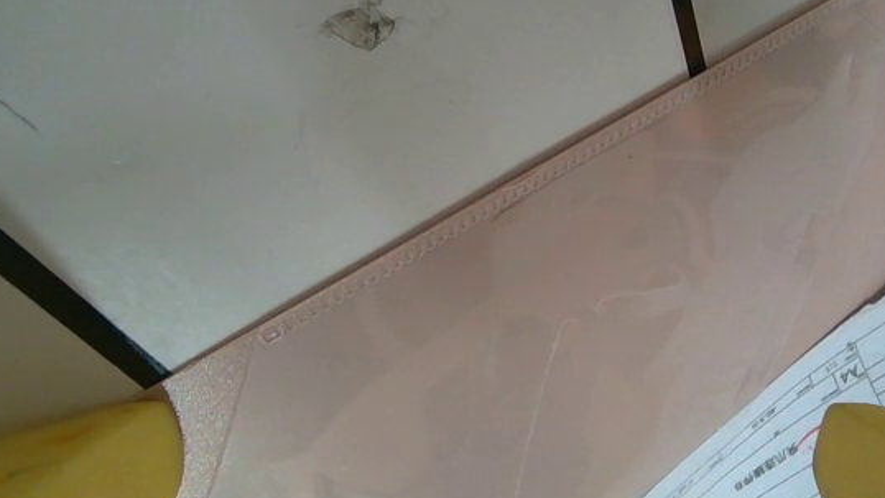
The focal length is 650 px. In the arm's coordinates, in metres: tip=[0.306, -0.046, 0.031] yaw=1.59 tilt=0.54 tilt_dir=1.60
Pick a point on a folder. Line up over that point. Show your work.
Folder: at (620, 293)
Going straight down, the gripper lands at: (422, 343)
Offset right in the picture ≈ 0.044 m
Offset up in the picture ≈ -0.005 m, ignoring height (the point only appears above the landing spot because of the viewpoint)
Picture right, in the arm's axes = (cos(yaw), sin(yaw)) = (cos(1.59), sin(1.59)) = (-0.019, 1.000)
Picture up, in the arm's axes = (-sin(yaw), cos(yaw)) = (-1.000, -0.019)
Move = offset right × picture right + offset up × picture up = 0.044 × (-0.019, 1.000) + (-0.005) × (-1.000, -0.019) = (0.004, 0.044) m
Target = tip + move = (0.306, -0.046) + (0.004, 0.044) = (0.310, -0.002) m
Length of the move = √(0.004² + 0.044²) = 0.044 m
Lined up to begin with (within 0.02 m)? 0.044 ≥ 0.02, so no
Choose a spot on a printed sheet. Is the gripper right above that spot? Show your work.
Printed sheet: at (785, 474)
Going straight down, the gripper lands at: (422, 343)
Offset right in the picture ≈ 0.120 m
Offset up in the picture ≈ -0.098 m
Picture right, in the arm's axes = (cos(yaw), sin(yaw)) = (cos(1.59), sin(1.59)) = (-0.019, 1.000)
Picture up, in the arm's axes = (-sin(yaw), cos(yaw)) = (-1.000, -0.019)
Move = offset right × picture right + offset up × picture up = 0.120 × (-0.019, 1.000) + (-0.098) × (-1.000, -0.019) = (0.096, 0.122) m
Target = tip + move = (0.306, -0.046) + (0.096, 0.122) = (0.402, 0.076) m
Length of the move = √(0.096² + 0.122²) = 0.155 m
Lined up (within 0.02 m)? 0.155 ≥ 0.02, so no
